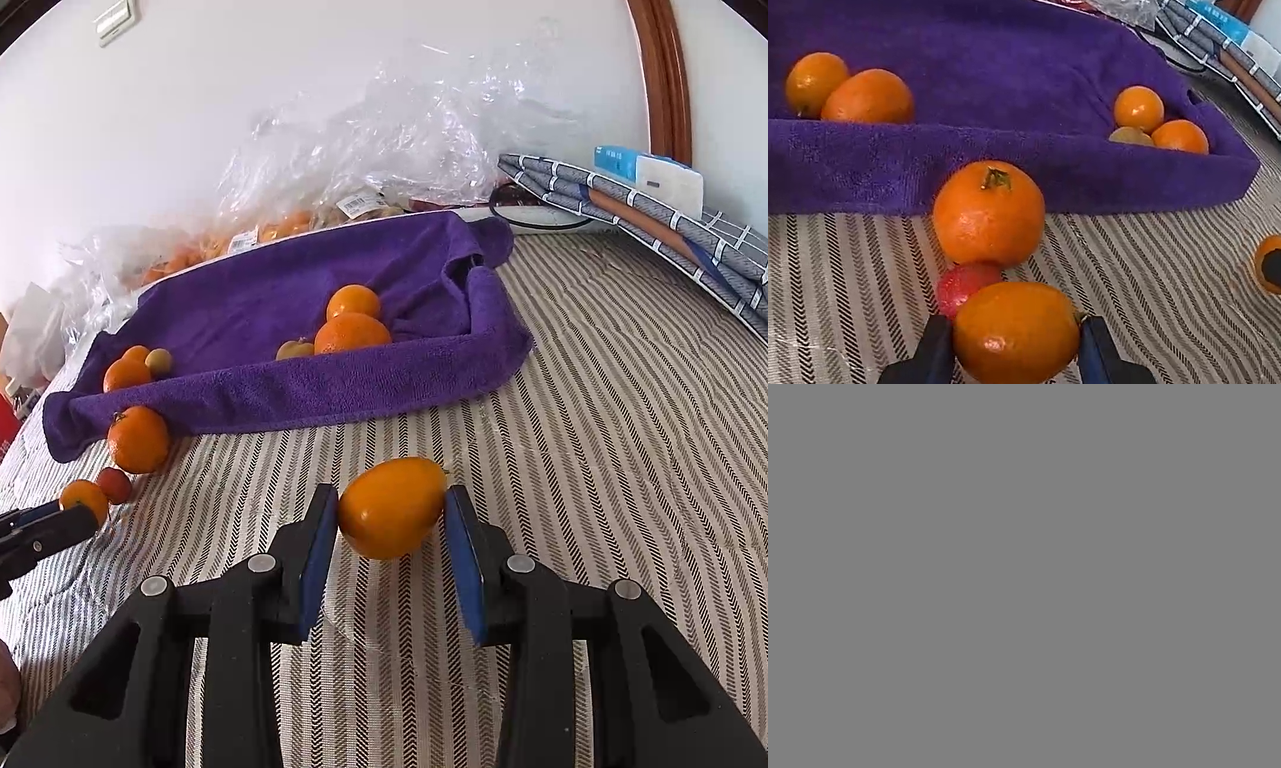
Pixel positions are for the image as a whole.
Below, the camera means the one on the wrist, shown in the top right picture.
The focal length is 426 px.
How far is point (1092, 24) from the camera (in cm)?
36.0
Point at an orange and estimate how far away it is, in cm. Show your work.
Location: (1016, 334)
Edge pixels: (952, 334), (1079, 334)
Size in pixels = 1079 - 952 = 127 px
True size ≈ 3.4 cm
Distance from the camera = focal length * true size / size in pixels = 426 * 3.4 / 127 = 11.4 cm
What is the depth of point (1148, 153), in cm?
20.3
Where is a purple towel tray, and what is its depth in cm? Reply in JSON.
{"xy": [954, 156], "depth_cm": 15.9}
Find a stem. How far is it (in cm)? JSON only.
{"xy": [996, 179], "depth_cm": 15.0}
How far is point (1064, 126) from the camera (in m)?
0.255
